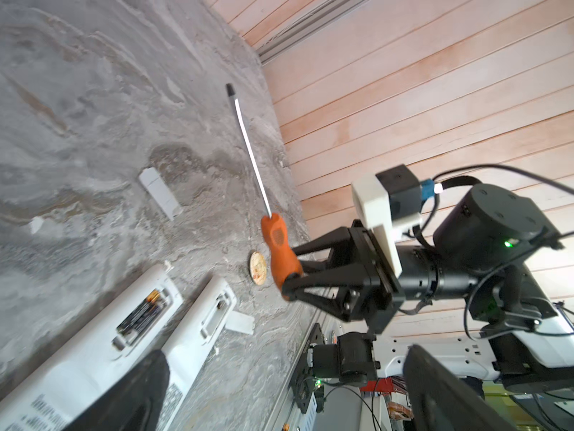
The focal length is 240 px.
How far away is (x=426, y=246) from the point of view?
0.845ft

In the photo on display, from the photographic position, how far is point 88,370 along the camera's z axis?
0.174m

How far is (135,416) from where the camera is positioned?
0.239ft

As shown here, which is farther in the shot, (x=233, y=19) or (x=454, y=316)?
(x=454, y=316)

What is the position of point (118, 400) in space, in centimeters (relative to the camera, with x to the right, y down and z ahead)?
(-4.8, 4.9, 6.7)

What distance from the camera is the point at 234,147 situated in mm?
476

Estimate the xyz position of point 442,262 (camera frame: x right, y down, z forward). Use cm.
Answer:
(15.9, 4.5, 24.8)

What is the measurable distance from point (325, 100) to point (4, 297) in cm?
77.2

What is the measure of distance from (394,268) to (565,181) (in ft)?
2.333

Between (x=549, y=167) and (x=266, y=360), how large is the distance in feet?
2.606

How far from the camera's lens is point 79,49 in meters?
0.246

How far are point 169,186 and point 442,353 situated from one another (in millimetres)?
523

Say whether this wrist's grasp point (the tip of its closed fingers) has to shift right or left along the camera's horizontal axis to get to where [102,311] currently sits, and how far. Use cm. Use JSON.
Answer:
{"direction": "left", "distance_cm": 15.6}

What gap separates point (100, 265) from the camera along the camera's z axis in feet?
0.705

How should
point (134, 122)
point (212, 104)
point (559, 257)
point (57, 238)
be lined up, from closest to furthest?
point (57, 238)
point (134, 122)
point (212, 104)
point (559, 257)

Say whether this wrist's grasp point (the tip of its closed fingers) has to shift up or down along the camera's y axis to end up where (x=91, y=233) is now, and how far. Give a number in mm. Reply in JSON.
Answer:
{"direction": "up", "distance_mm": 38}

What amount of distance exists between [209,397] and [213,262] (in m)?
0.154

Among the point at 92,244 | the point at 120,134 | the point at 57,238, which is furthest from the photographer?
the point at 120,134

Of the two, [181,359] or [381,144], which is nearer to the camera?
[181,359]

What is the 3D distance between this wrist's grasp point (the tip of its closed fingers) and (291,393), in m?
0.436

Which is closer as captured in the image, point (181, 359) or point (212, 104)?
point (181, 359)

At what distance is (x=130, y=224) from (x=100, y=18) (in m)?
0.223

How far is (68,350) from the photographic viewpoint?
6.68 inches

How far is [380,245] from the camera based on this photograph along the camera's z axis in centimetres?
21.4

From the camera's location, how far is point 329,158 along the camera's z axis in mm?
779

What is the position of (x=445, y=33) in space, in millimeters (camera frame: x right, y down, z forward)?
(406, -435, 634)

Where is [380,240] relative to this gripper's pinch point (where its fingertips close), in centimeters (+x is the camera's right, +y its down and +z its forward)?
(8.3, -3.3, 11.8)
